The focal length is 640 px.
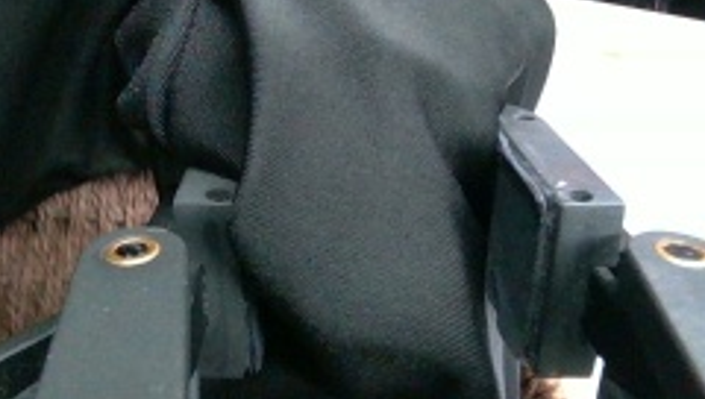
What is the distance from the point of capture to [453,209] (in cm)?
9.3

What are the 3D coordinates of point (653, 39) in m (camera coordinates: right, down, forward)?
(0.275, -0.147, 0.582)

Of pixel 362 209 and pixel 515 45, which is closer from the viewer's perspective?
pixel 362 209

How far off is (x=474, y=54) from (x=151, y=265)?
2.38 inches

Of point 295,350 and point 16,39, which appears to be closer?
point 295,350

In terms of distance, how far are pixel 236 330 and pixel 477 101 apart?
49 millimetres

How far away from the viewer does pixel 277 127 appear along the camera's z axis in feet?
0.284

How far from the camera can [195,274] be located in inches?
2.81

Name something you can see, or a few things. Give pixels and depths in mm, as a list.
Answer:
- cloth (295, 86): 88 mm

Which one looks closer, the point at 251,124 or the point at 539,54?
the point at 251,124

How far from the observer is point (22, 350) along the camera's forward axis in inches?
2.68

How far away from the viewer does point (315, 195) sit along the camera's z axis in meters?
0.087

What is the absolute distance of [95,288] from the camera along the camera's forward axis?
0.215ft

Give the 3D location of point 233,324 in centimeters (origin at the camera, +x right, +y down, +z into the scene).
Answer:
(-1.6, 1.7, 8.8)

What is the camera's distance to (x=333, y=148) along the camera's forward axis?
0.293 ft

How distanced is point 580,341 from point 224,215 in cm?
4.9

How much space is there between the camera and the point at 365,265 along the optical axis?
87 mm
